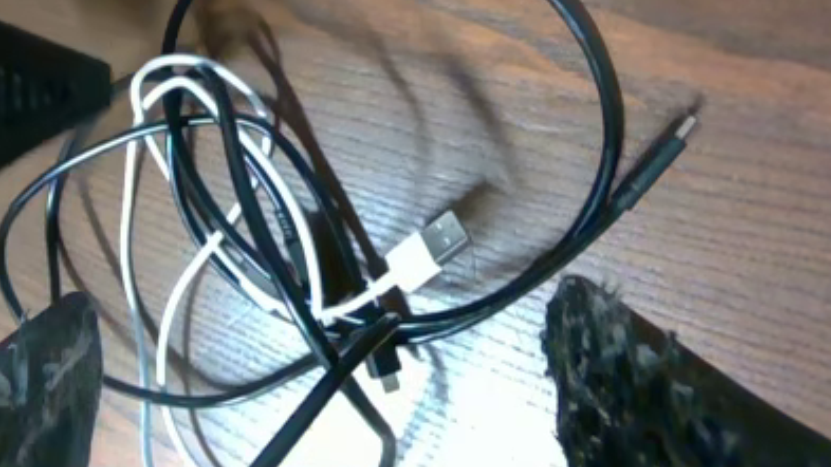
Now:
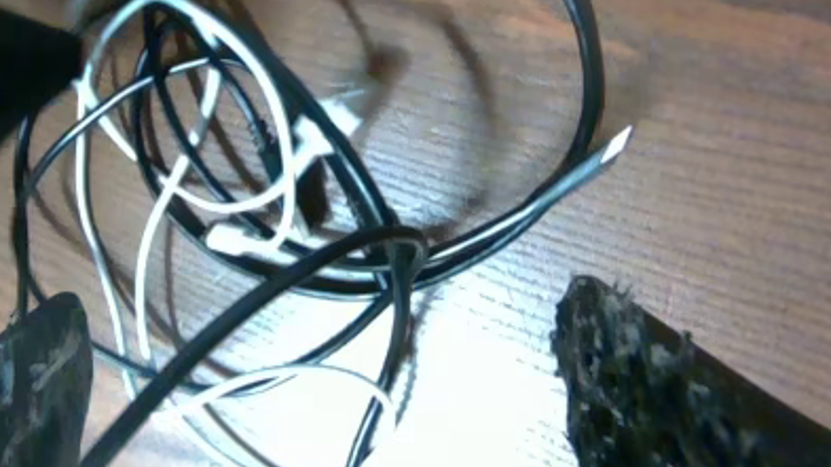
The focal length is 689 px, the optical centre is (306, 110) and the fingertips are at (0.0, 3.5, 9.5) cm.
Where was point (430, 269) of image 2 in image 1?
[449, 316]
